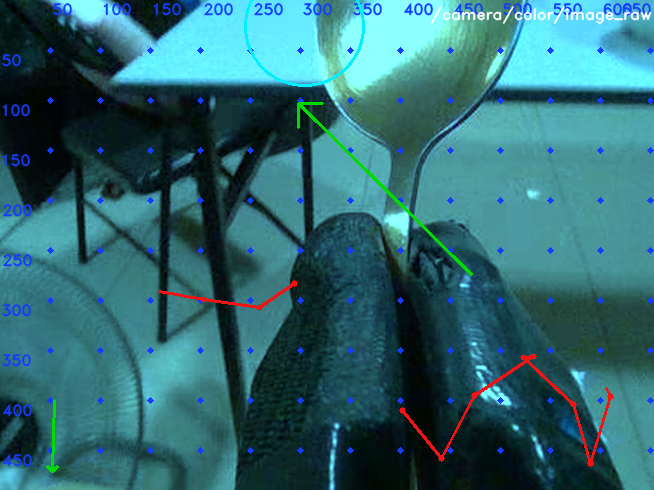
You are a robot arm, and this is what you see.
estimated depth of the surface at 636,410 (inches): 41.0
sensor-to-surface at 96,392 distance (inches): 32.8
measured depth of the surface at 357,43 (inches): 4.5
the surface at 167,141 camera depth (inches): 41.1
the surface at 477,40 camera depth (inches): 4.1
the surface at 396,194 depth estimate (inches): 4.2
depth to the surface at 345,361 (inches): 2.5
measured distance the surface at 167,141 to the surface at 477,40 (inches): 39.2
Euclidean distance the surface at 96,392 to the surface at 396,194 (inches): 32.1
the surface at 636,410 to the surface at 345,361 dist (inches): 44.8
